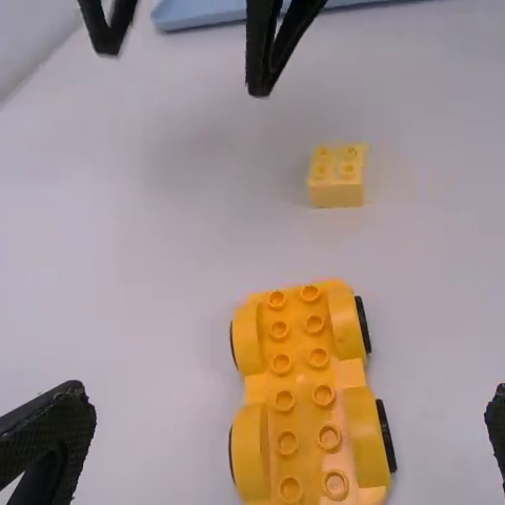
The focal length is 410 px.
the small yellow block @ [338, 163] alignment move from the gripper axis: Right: 3.1 centimetres; up: 1.5 centimetres.
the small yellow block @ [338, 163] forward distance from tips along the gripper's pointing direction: 17.4 centimetres.
